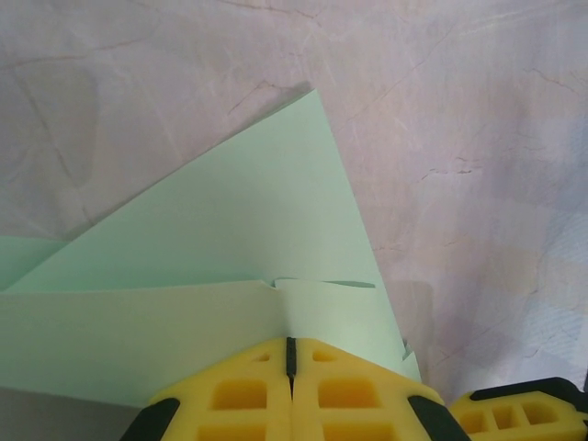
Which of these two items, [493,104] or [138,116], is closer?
[138,116]

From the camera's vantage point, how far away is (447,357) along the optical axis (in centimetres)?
15.6

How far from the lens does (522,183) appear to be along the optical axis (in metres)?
0.168

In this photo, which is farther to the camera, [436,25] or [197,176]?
[436,25]

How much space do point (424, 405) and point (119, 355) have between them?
0.181 ft

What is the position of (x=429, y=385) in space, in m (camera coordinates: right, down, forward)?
(0.059, 0.069, 0.150)

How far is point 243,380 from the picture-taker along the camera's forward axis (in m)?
0.069

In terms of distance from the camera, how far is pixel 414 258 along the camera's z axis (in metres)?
0.124

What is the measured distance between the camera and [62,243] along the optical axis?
0.059 m

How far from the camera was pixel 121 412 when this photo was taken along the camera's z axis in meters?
0.070

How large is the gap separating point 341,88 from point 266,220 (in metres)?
0.038

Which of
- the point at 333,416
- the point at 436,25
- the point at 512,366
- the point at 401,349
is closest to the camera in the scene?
the point at 333,416

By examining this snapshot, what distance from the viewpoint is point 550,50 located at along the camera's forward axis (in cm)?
15.8

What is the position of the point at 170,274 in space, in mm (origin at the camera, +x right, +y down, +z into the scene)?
(-23, 10, 70)

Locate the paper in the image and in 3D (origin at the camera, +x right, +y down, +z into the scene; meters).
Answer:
[239,230], at (-0.011, 0.002, 0.078)

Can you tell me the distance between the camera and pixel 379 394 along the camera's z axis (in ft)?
0.209
